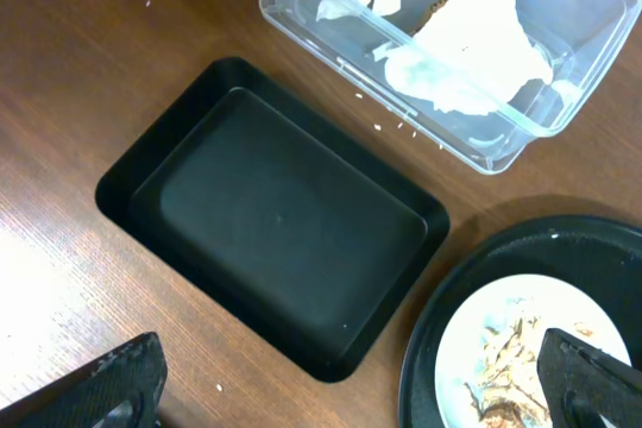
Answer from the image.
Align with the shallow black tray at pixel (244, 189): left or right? Left
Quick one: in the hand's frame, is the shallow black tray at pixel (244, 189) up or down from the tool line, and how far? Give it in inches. 3 inches down
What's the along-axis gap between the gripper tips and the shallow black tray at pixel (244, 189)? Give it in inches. 11 inches
